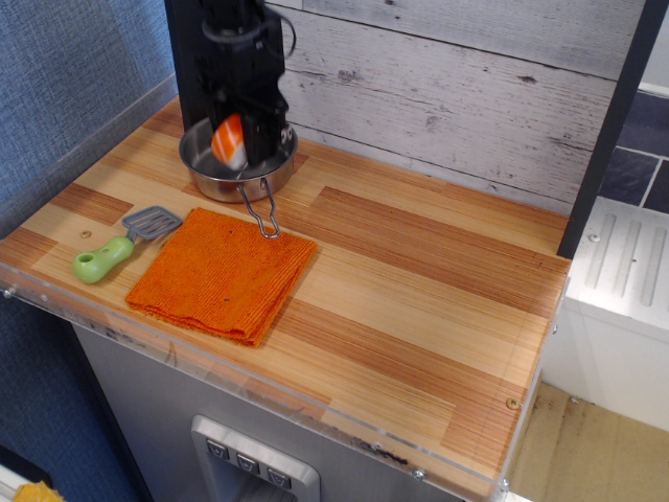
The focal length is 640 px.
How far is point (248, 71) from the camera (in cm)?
46.0
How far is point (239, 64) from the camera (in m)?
0.450
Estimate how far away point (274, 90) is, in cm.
47.0
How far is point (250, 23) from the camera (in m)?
0.437
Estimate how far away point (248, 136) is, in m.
0.484
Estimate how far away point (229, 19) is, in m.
0.430
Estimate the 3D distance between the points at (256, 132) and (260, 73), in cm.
4.3
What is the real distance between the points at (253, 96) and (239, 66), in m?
0.024
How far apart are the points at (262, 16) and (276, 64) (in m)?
0.036
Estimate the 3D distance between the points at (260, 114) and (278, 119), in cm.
1.7
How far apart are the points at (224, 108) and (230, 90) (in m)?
0.040
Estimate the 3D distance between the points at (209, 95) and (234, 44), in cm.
6.9
